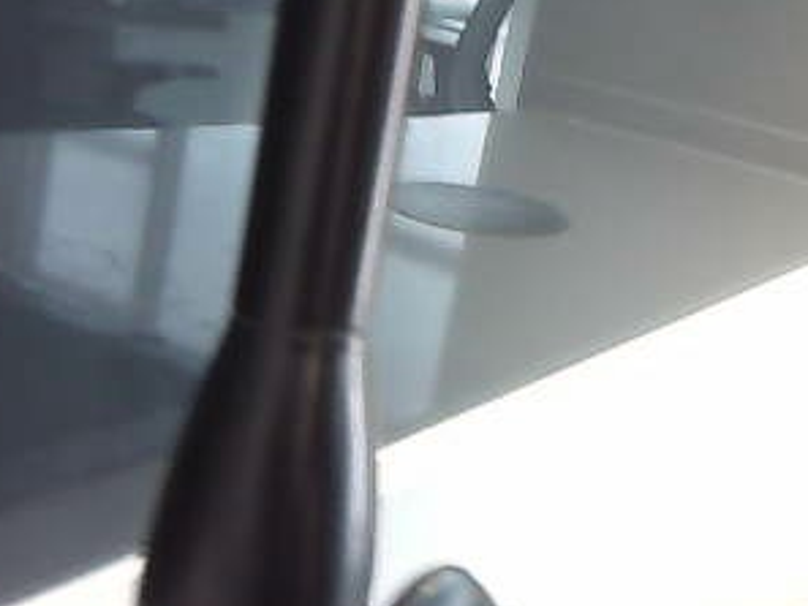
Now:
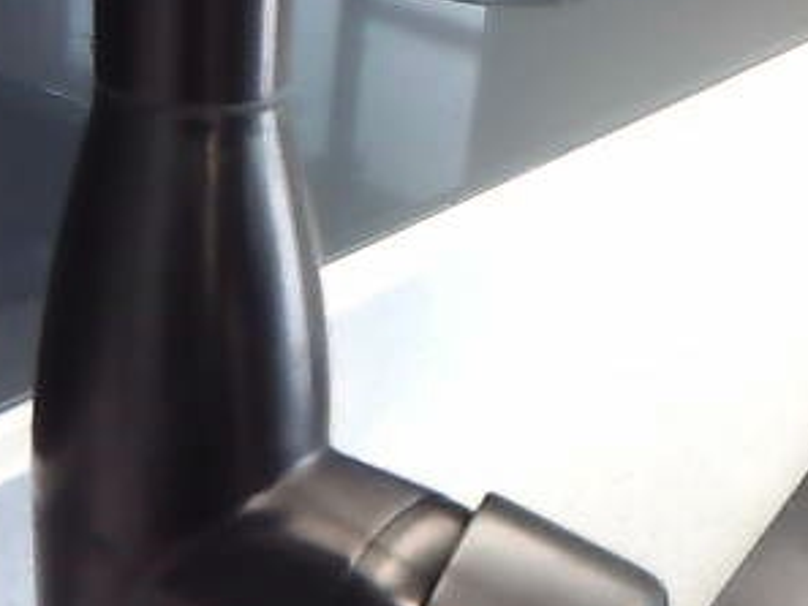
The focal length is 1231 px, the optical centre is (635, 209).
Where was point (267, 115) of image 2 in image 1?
[356, 340]
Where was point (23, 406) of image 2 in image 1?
[81, 581]
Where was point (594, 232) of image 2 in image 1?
[575, 447]
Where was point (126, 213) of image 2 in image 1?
[241, 411]
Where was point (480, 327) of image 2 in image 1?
[469, 532]
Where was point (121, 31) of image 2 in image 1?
[254, 273]
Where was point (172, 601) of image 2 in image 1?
out of view
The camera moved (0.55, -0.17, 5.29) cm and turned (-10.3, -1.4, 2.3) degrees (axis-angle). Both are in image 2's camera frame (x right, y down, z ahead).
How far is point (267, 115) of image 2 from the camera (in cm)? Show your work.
Match in image 1: (356, 340)
Lens distortion: small
Without the rotation = (356, 340) rotated by (10.3, 1.4, -2.3) degrees = (389, 128)
Disparity in x = 389 - 267 = 122 px
Pixels from centre = 389 - 635 = -246 px
Depth = (focal length · move right - pixels from centre · move ahead) / disparity = (1231 · 0.55 - (-246) · 5.29) / 122 = (677.05 - (-1301.34)) / 122 = 1978.39 / 122 = 16.2 cm
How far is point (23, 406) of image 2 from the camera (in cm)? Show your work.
Match in image 1: (81, 581)
Lens distortion: small
Without the rotation = (81, 581) rotated by (10.3, 1.4, -2.3) degrees = (147, 367)
Disparity in x = 147 - 23 = 124 px
Pixels from centre = 147 - 635 = -488 px
Depth = (focal length · move right - pixels from centre · move ahead) / disparity = (1231 · 0.55 - (-488) · 5.29) / 124 = (677.05 - (-2581.52)) / 124 = 3258.57 / 124 = 26.3 cm
